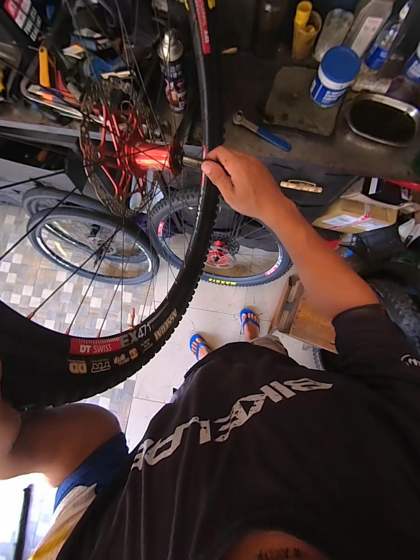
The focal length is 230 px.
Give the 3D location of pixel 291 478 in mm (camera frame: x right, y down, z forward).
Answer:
(62, 152, 175)

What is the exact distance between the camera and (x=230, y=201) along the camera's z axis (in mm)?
357

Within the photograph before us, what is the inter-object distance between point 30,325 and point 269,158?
28.10 inches

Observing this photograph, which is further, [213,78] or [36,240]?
[36,240]

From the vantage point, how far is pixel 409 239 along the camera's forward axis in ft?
3.787

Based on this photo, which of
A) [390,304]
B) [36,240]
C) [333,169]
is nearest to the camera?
[333,169]

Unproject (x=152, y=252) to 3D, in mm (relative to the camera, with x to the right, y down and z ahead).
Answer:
(-310, -146, 1230)

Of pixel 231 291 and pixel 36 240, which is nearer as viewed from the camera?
pixel 36 240

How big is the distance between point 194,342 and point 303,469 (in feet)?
4.161

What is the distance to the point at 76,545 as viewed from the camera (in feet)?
0.653

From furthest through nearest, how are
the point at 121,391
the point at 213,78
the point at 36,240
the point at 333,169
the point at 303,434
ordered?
the point at 121,391 > the point at 36,240 > the point at 333,169 > the point at 213,78 > the point at 303,434

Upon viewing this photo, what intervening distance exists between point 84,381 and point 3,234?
1797mm

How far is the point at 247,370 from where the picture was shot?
0.412 meters

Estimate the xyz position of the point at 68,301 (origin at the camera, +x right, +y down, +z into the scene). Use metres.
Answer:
(-0.917, 0.139, 1.482)

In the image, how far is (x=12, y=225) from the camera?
4.996 ft

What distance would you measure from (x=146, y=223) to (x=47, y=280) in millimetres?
885

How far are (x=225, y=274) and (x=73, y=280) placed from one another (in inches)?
38.87

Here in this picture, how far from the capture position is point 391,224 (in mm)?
1035

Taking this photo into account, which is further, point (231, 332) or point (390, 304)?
point (231, 332)

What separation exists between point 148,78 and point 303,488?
893 mm

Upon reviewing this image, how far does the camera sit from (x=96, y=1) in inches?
23.59

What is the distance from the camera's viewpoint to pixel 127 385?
141.7 centimetres

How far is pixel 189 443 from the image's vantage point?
0.785 ft
